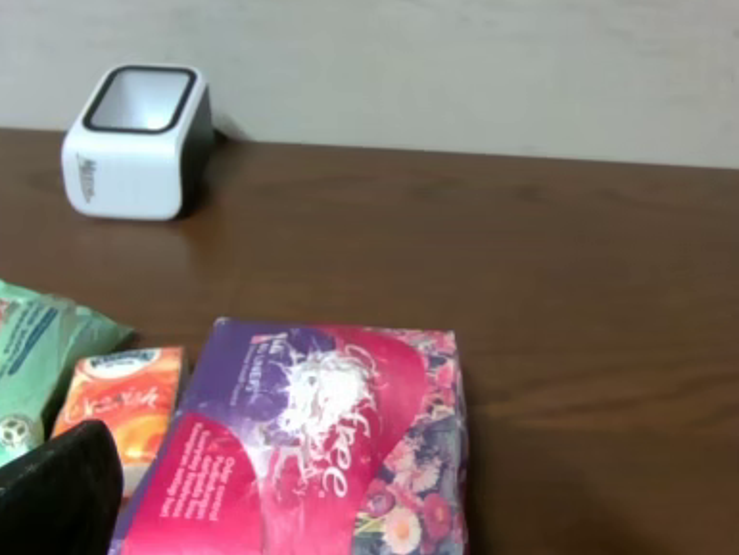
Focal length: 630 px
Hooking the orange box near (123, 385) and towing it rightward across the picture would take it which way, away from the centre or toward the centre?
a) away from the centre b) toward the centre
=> b)
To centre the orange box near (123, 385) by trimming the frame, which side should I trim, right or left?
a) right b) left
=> a)
